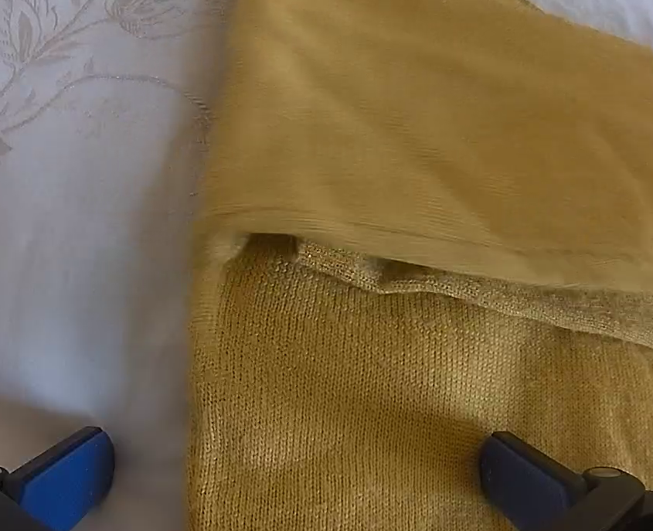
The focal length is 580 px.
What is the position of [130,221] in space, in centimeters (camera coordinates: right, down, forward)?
(-4.9, -1.2, 13.8)

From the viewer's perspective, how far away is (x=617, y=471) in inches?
3.53

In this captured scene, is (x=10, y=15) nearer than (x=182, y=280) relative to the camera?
No

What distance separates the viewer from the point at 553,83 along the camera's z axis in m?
0.180

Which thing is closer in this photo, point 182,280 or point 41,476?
point 41,476

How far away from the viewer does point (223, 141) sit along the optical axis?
0.460 ft

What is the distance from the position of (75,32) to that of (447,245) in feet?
0.442

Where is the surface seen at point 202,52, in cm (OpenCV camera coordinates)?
(-3.9, -6.8, 17.0)

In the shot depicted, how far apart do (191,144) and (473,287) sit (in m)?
0.085

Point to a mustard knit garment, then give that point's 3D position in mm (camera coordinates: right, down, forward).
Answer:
[342, 406], at (4, 31, 121)

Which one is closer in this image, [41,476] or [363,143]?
[41,476]

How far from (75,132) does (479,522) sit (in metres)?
0.145

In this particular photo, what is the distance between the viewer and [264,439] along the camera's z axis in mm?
115

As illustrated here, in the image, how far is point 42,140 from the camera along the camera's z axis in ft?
0.472

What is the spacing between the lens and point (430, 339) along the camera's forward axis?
0.131 metres

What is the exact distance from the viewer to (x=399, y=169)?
0.479 ft

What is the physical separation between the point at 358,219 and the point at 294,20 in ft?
0.264

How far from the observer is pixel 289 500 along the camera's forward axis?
4.30 inches
